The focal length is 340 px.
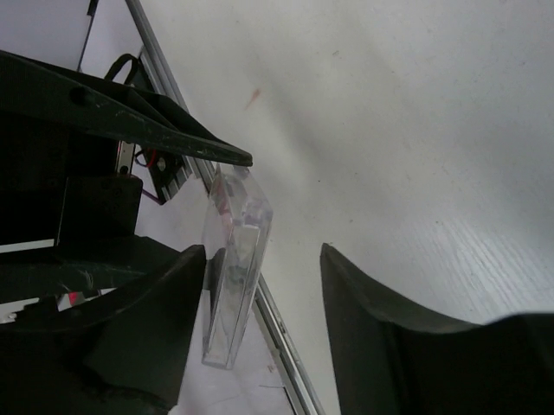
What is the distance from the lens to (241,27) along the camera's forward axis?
364 mm

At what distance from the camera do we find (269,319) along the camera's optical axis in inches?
15.02

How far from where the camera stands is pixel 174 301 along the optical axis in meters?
0.103

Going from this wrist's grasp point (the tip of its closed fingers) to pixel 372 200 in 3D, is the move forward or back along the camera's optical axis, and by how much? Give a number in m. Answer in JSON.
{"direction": "forward", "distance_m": 0.129}

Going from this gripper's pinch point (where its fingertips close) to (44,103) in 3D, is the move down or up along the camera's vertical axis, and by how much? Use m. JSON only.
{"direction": "up", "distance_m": 0.062}

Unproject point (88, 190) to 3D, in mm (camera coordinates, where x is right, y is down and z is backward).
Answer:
(-107, -12, -190)

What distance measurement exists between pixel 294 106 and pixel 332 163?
0.071 meters

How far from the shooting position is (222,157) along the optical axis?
6.50 inches

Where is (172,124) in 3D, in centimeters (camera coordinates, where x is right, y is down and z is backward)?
(-6.1, -5.2, -19.7)

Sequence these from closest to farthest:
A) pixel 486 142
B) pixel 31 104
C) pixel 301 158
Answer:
pixel 31 104 → pixel 486 142 → pixel 301 158

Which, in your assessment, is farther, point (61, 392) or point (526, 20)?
point (526, 20)

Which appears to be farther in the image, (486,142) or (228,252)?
(486,142)

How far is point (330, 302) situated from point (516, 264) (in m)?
0.159

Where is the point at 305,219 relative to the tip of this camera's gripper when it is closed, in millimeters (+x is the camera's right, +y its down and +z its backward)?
(34, -10, -181)

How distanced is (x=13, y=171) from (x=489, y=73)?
272 millimetres

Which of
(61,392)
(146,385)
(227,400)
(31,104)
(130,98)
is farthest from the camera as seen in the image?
(227,400)

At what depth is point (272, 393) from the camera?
389 millimetres

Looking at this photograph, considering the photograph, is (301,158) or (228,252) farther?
(301,158)

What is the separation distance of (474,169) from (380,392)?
0.201m

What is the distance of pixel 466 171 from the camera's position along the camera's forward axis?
0.227 m

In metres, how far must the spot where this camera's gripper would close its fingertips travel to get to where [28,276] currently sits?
0.112

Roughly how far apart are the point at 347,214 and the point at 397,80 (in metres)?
0.114

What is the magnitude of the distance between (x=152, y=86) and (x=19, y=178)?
0.402 metres

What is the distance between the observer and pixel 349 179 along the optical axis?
292 millimetres

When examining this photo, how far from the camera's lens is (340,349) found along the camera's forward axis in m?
0.105

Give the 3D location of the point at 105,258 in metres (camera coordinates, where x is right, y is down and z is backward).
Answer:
(-0.091, 0.024, -0.177)

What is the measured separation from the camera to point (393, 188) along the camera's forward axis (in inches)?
10.41
